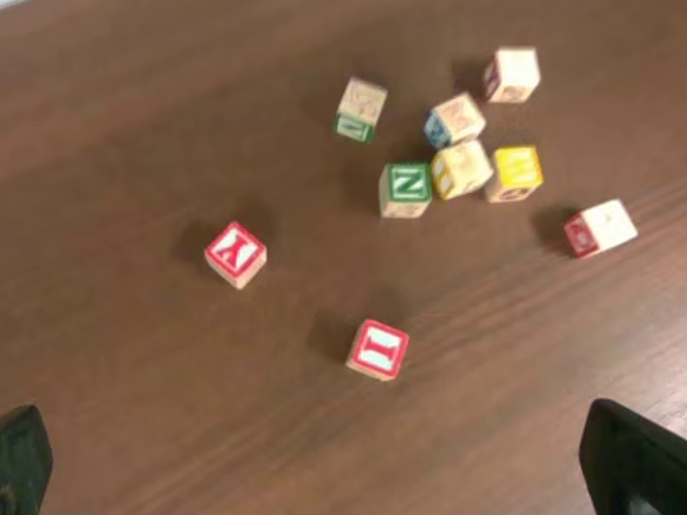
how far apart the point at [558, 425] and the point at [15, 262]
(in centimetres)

39.1 centimeters

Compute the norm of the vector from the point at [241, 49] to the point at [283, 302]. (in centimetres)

21.3 centimeters

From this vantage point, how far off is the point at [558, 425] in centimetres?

38.1 centimeters

